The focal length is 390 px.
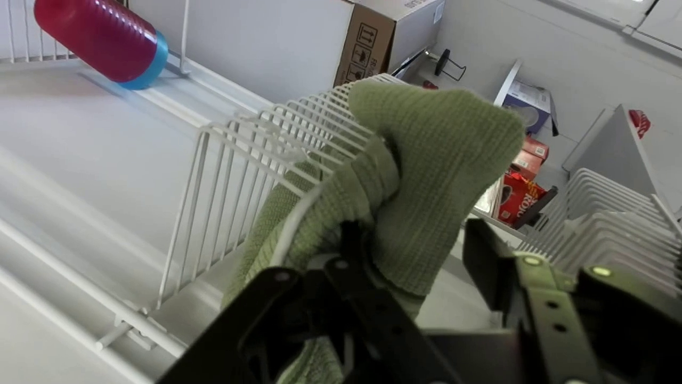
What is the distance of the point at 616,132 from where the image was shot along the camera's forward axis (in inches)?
48.19

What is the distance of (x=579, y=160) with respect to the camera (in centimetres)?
142.0

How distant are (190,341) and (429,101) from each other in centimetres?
17.2

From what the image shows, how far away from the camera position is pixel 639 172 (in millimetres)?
923

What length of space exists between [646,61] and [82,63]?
59.42 inches

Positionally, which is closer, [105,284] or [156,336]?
[156,336]

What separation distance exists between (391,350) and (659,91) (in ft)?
5.231

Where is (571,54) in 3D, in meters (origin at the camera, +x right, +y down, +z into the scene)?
(0.765, -0.469, 1.313)

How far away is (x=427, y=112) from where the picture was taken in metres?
0.149

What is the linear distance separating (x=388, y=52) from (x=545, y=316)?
93.6 centimetres

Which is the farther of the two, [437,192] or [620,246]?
[620,246]

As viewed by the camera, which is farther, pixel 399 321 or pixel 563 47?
pixel 563 47

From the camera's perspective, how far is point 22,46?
0.402 metres

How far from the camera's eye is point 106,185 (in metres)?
0.300

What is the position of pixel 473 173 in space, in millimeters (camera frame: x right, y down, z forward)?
(49, -8, 148)

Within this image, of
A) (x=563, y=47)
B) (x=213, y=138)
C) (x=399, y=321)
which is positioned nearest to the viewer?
(x=399, y=321)

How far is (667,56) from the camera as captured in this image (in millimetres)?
1210

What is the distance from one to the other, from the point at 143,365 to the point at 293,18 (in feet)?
3.268

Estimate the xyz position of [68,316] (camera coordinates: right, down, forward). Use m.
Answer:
(-0.142, 0.063, 0.202)

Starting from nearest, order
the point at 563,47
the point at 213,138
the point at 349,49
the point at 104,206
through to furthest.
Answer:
the point at 213,138 → the point at 104,206 → the point at 349,49 → the point at 563,47

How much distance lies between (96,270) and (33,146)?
0.493 feet

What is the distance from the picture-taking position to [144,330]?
0.187 m

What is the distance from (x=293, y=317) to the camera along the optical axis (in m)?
0.113
